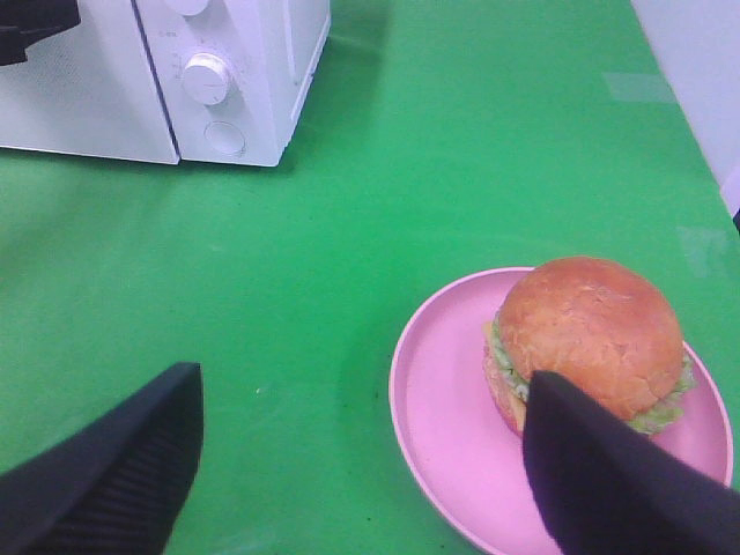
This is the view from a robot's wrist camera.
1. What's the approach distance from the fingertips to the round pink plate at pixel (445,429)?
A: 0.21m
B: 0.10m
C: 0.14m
A: 0.21m
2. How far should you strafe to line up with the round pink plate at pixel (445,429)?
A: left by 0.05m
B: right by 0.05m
B: right by 0.05m
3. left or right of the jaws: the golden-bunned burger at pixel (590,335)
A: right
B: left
A: right
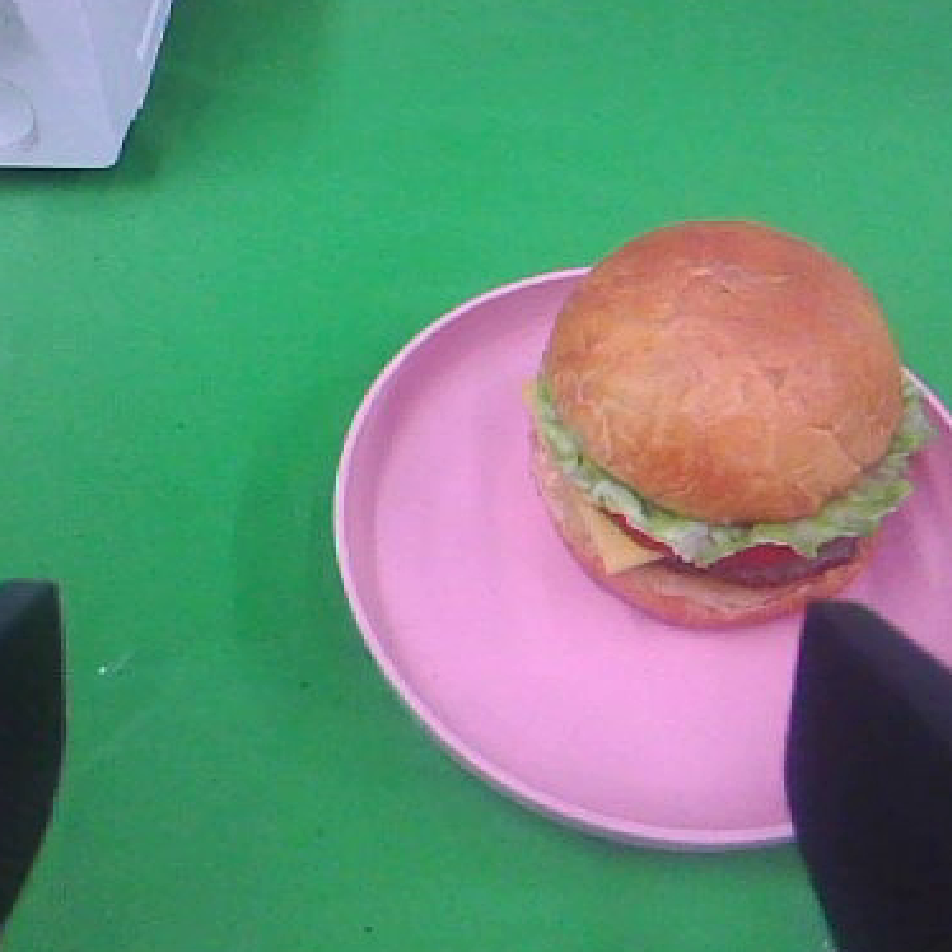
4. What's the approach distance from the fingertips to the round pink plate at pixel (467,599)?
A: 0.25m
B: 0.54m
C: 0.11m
A: 0.25m
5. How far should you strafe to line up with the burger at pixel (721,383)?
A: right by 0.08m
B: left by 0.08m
A: right by 0.08m
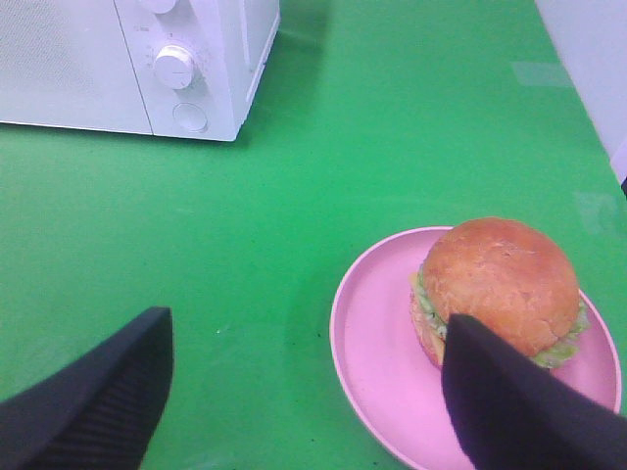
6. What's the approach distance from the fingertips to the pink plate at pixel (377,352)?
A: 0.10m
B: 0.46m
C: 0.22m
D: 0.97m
C: 0.22m
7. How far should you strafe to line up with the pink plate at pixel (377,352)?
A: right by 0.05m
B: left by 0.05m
A: right by 0.05m
